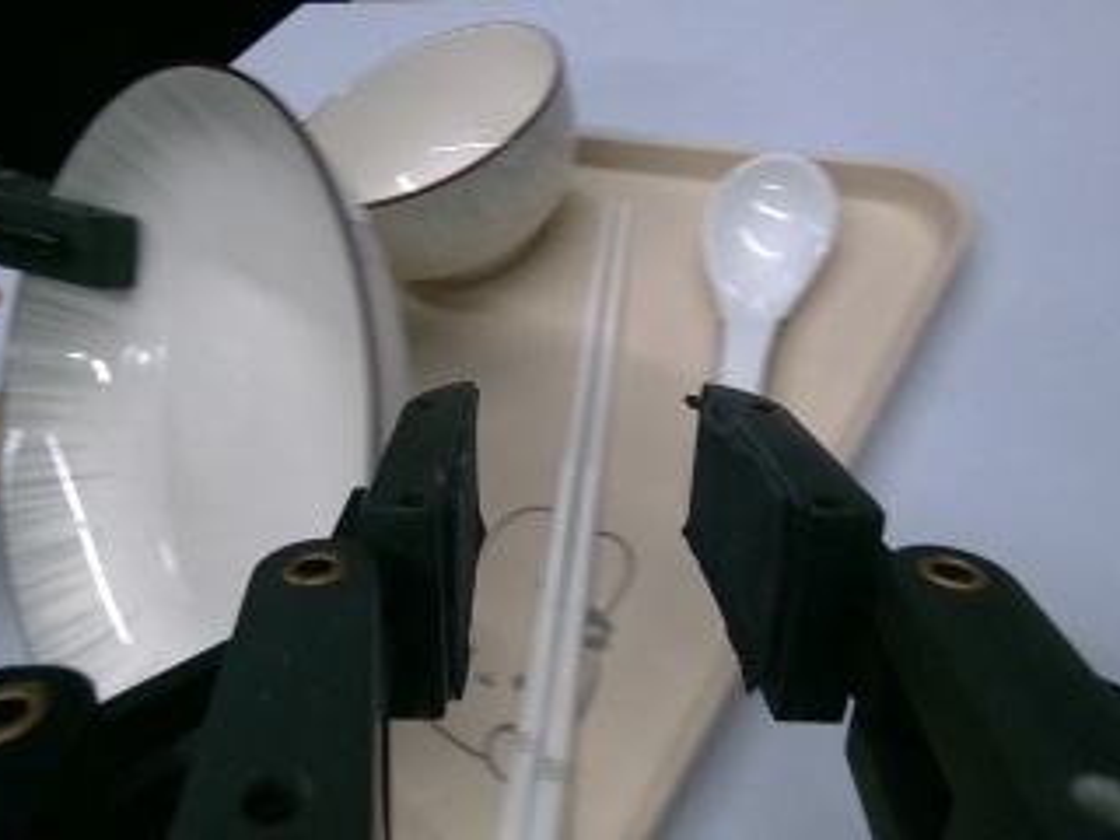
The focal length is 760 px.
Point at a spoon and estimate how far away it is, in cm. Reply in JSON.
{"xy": [771, 215], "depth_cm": 25.6}
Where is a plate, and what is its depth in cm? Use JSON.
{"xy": [204, 386], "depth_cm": 22.3}
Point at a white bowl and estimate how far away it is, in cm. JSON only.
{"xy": [446, 131], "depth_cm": 33.8}
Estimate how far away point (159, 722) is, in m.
0.065
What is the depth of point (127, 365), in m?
0.241
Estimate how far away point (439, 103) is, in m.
0.333
